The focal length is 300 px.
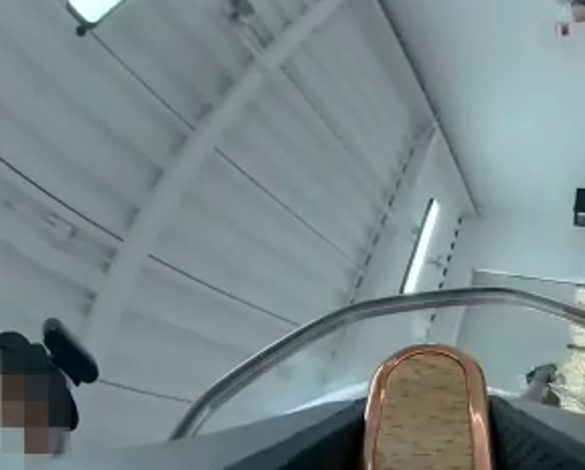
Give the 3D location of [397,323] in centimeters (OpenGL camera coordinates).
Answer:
(119.1, -106.2, -342.0)

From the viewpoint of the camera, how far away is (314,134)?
248.8 cm

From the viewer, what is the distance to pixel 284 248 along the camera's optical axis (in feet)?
7.852

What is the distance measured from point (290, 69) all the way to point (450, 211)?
3148 mm

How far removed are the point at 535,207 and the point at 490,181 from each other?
0.859 metres

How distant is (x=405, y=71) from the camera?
2901 mm

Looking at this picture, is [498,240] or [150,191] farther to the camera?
[498,240]

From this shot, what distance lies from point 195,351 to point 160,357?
21.7 cm

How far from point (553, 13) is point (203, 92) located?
8.368 ft

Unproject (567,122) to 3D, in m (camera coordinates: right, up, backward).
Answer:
(2.712, 1.291, -2.203)

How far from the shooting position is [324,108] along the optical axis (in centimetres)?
253.3

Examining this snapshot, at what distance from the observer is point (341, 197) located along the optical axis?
2.723 m

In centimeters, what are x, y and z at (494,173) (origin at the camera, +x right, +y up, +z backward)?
(265.3, 91.0, -348.4)

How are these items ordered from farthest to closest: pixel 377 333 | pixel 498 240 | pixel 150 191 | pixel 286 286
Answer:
1. pixel 498 240
2. pixel 377 333
3. pixel 286 286
4. pixel 150 191

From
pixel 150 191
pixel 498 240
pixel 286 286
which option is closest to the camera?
pixel 150 191

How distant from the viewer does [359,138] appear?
2.817 m

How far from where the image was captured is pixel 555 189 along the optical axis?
9.782 ft

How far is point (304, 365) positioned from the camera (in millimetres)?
2548

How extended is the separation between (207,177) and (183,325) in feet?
2.915

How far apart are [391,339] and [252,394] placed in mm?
1835

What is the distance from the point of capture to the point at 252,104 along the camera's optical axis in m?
2.133

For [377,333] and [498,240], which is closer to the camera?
[377,333]
